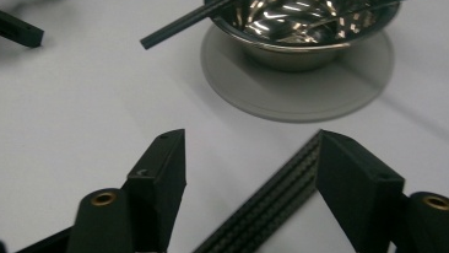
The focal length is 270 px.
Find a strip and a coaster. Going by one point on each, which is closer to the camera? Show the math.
Strip: at (254, 216), depth ~ 15.3 cm
Coaster: at (309, 85), depth ~ 20.2 cm
Compare the depths: 15.3 < 20.2
Closer: strip
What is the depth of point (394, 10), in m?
0.17
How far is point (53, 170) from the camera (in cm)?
18.6
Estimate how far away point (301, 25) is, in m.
0.23
